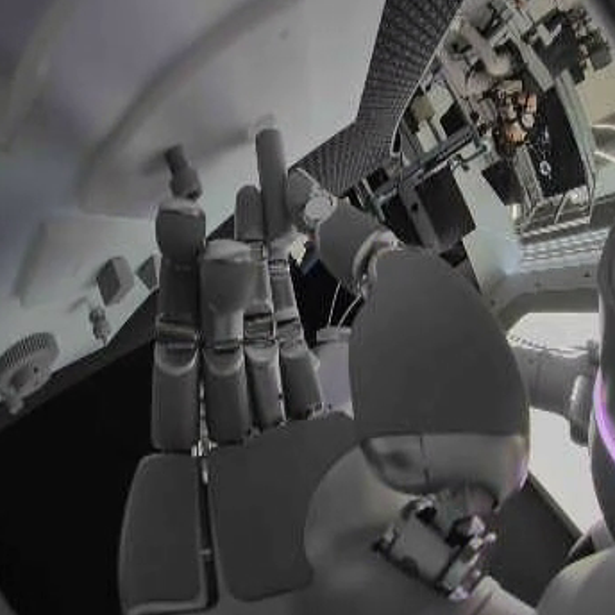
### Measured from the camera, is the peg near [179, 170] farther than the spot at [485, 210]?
no

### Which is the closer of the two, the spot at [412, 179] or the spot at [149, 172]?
the spot at [149, 172]

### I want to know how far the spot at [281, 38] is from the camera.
about 7.1 cm

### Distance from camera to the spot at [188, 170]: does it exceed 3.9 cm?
yes

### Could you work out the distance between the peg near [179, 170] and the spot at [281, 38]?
about 6.1 cm

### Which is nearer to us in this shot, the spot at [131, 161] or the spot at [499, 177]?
the spot at [131, 161]

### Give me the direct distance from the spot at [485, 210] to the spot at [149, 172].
about 323.4 cm

